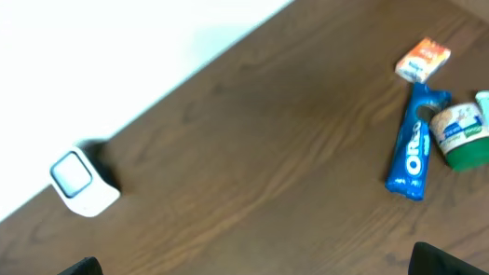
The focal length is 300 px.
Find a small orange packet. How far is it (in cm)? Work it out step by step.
Pixel: (423, 61)
Edge pixels: (404, 78), (440, 44)
Apparent span = √((440 - 404)² + (78 - 44)²) = 50 px
Real span ≈ 8.1 cm
Distance from the camera = focal length · real span / apparent span = 300 · 8.1 / 50 = 48.6 cm
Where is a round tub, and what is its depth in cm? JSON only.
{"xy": [460, 133], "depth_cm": 45.0}
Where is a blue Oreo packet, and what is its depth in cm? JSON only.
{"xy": [410, 151], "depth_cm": 47.4}
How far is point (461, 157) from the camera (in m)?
0.449
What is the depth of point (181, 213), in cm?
58.6
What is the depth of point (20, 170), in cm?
64.5
